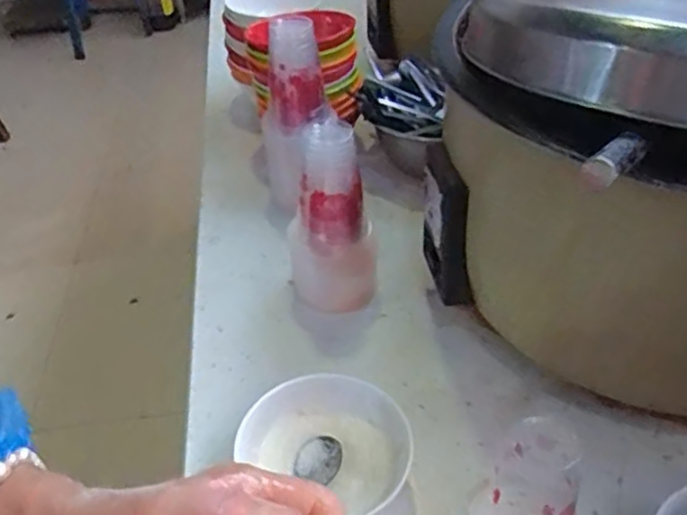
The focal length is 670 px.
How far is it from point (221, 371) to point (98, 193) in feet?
5.733

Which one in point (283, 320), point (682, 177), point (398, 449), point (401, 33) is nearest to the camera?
point (682, 177)

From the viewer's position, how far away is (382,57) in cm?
111.2

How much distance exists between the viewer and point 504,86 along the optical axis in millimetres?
495

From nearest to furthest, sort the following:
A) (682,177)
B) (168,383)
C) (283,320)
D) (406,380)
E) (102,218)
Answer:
1. (682,177)
2. (406,380)
3. (283,320)
4. (168,383)
5. (102,218)

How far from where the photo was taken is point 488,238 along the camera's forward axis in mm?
601

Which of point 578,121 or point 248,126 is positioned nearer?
point 578,121

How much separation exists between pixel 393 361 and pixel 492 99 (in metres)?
0.284

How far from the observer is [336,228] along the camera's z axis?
665 millimetres

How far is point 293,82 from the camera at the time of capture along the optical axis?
2.517ft

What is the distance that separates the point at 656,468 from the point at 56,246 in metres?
1.872

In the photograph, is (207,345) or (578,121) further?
(207,345)

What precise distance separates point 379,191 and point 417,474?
420mm

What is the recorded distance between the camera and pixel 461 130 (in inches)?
21.45

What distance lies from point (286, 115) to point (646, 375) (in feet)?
1.547

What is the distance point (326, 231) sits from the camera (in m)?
0.665

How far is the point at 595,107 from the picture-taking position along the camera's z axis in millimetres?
432

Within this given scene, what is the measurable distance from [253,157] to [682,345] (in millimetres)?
646

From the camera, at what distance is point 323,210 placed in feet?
2.152

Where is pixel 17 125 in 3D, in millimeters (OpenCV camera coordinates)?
(-1185, -480, 2423)

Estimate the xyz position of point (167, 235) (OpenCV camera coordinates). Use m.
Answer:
(-0.548, -0.068, 2.070)

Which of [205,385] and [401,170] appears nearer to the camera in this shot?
[205,385]

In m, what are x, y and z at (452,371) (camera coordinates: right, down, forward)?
(0.106, 0.111, 0.648)
